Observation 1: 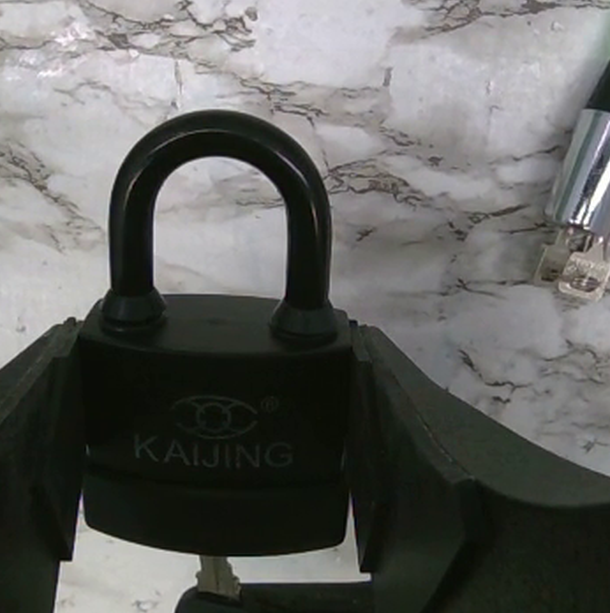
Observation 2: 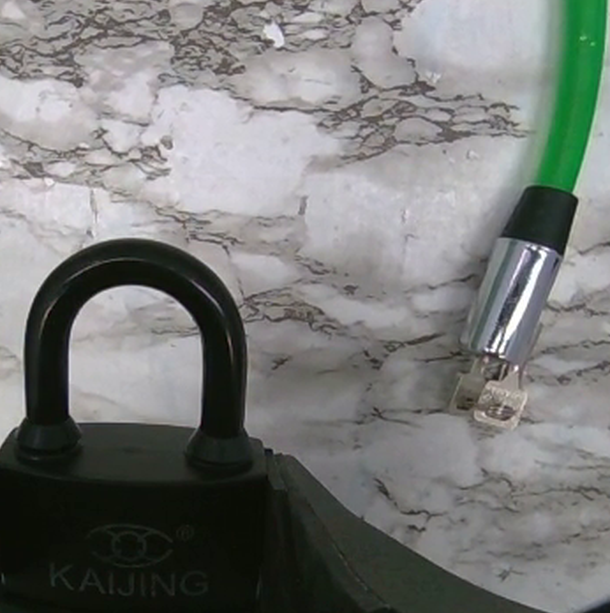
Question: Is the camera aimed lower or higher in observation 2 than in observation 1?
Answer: higher

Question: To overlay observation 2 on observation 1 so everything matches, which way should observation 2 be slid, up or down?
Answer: up

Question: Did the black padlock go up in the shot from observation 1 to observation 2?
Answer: no

